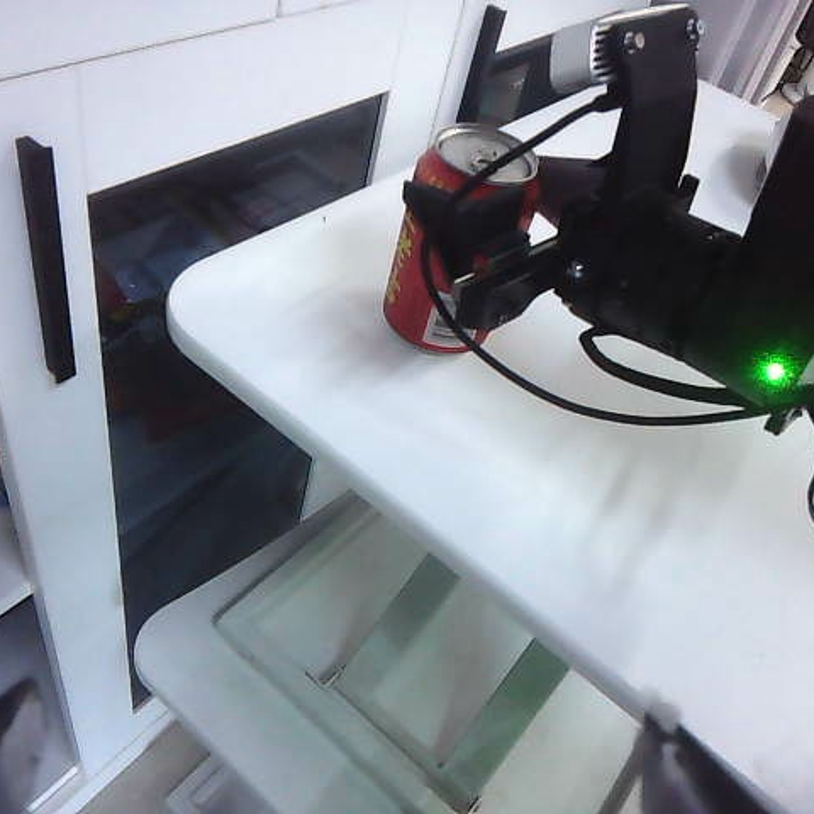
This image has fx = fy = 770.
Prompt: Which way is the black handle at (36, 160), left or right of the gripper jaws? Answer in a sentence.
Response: The lateral correction needed for the black handle at (36, 160) is to the left.

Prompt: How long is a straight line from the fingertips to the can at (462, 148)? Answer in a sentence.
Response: The distance from the fingertips to the can at (462, 148) is 33.0 centimeters.

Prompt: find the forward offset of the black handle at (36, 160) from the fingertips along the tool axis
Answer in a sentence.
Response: In the gripper's forward direction, the gap from the tips to the black handle at (36, 160) measures 29.9 centimeters.

